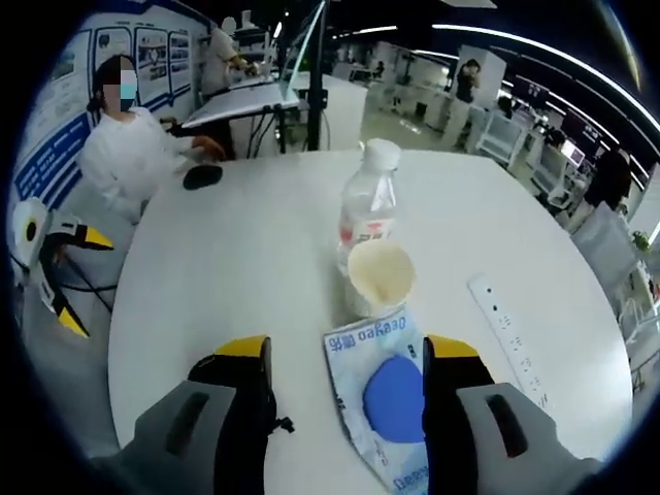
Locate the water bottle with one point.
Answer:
[367, 206]

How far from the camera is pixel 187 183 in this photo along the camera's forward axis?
1.269 feet

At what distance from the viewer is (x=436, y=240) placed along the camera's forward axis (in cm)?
35.6

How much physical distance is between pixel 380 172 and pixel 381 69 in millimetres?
5110

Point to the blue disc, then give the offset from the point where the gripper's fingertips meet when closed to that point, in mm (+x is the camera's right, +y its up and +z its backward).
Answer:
[388, 397], offset (36, -105, -49)

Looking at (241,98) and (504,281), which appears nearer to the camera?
(504,281)

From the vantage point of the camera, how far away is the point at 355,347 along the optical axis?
0.217m

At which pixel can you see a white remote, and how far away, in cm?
[507,328], 24.4 cm

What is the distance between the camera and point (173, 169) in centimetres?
60.1

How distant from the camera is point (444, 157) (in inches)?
25.03

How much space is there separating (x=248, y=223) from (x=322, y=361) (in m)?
0.246

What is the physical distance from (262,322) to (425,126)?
436.0 centimetres

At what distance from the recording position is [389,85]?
368.2cm

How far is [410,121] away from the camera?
362.6cm

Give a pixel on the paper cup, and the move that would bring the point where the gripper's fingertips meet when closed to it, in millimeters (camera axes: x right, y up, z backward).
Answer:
(380, 274), offset (25, 22, -77)

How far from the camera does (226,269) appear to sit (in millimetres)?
274

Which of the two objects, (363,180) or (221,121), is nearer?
(363,180)

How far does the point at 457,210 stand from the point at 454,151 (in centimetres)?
309.3

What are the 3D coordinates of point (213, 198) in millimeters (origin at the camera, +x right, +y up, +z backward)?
(-256, 84, -376)

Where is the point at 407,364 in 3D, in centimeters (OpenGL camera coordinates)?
(7.2, -13.6, -20.3)

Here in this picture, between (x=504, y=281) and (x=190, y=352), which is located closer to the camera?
(x=190, y=352)
